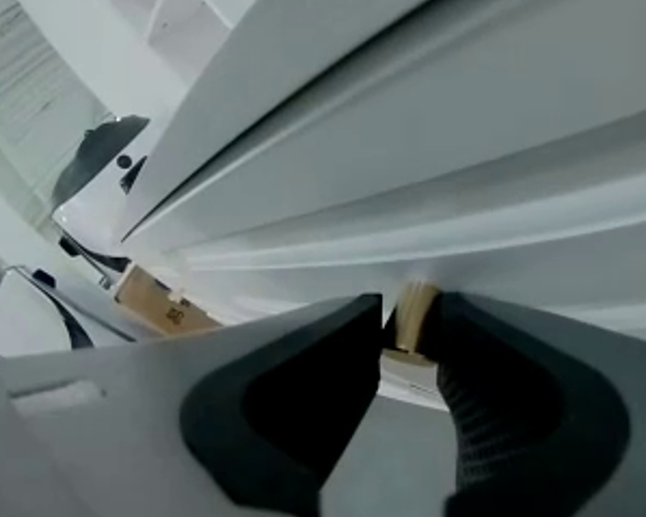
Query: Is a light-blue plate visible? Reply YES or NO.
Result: NO
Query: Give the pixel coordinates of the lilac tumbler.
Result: No lilac tumbler in this image
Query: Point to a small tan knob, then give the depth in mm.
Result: 411,314, 109 millimetres
